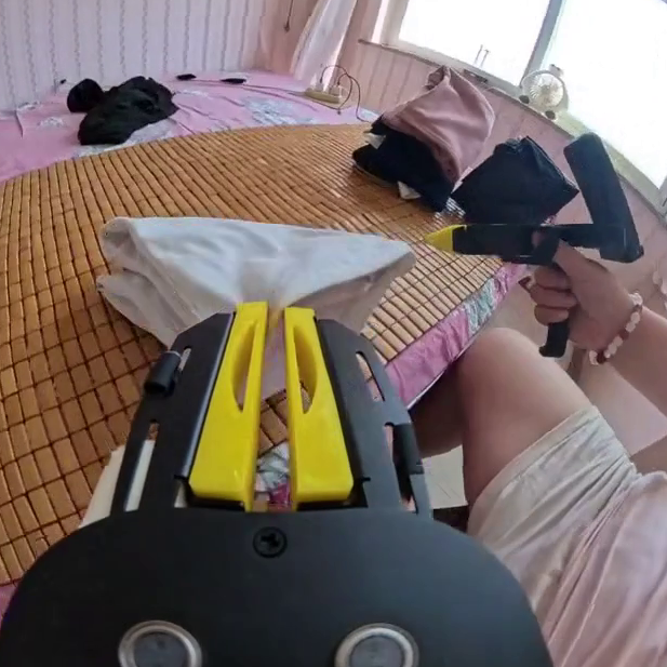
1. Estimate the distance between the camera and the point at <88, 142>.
66.6 cm
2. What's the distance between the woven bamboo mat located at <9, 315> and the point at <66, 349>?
16.0 cm
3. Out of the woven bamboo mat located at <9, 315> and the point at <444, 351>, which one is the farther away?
the point at <444, 351>
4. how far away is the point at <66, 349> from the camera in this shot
32.8 cm
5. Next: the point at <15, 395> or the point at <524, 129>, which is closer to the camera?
the point at <15, 395>
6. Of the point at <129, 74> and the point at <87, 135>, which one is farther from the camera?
the point at <129, 74>
